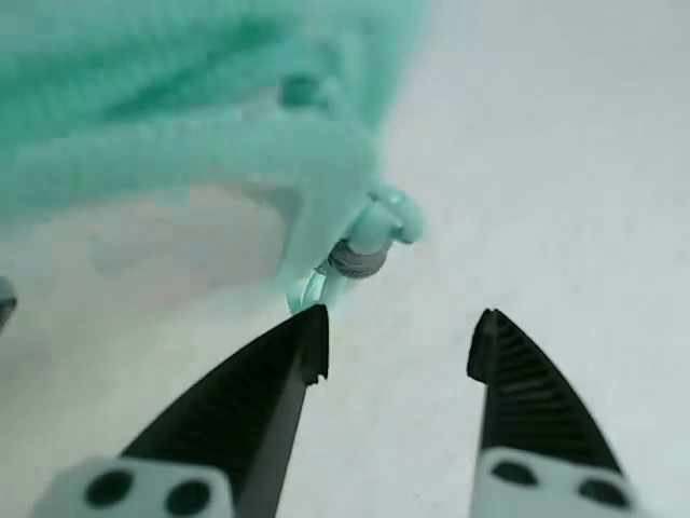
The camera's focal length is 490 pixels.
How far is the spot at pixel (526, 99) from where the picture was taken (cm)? 27.9 cm.
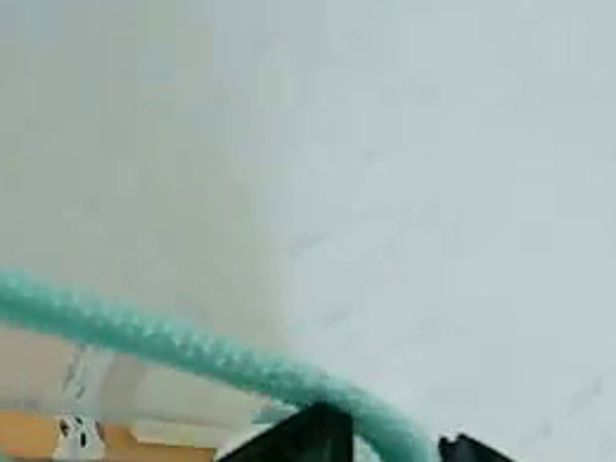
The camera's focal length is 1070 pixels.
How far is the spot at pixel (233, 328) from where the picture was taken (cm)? 27.9 cm.
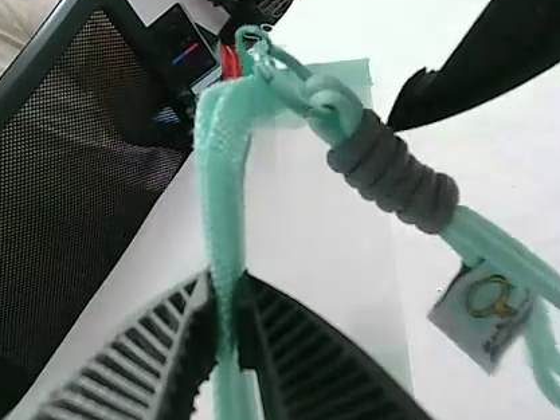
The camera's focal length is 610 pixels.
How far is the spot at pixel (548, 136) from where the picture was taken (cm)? 31.9 cm.
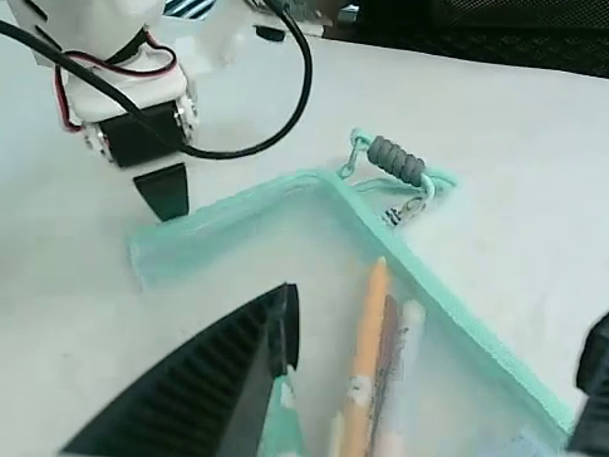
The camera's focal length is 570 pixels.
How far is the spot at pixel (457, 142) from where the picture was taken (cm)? 37.6 cm.
